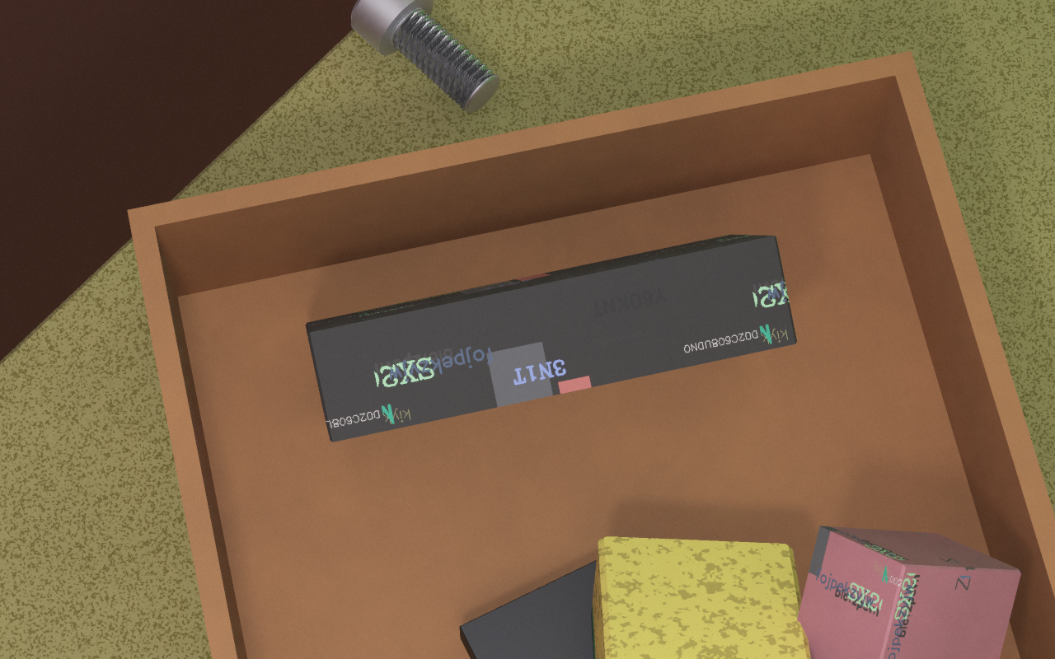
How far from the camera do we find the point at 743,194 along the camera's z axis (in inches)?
40.92

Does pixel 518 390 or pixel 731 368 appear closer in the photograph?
pixel 518 390

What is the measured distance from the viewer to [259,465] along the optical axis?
998 millimetres

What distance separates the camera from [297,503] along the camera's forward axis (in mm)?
993

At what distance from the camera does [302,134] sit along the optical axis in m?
1.050

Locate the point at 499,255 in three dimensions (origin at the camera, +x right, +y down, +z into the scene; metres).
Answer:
(-0.011, -0.029, 1.029)

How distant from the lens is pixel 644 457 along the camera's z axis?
3.283ft

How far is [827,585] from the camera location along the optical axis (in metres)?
0.893

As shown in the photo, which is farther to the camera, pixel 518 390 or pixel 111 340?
pixel 111 340

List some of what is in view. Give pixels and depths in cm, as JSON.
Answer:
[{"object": "bolt", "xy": [425, 48], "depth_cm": 103.9}]

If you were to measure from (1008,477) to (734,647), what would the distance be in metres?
0.126

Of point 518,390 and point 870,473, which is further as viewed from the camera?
point 870,473

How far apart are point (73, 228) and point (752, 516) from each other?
86.1cm

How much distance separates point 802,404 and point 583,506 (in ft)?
0.311

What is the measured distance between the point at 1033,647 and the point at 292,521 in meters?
0.281

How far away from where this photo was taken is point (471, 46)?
1065mm

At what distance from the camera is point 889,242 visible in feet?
3.388

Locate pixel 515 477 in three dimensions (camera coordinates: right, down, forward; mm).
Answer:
(-5, 57, 997)
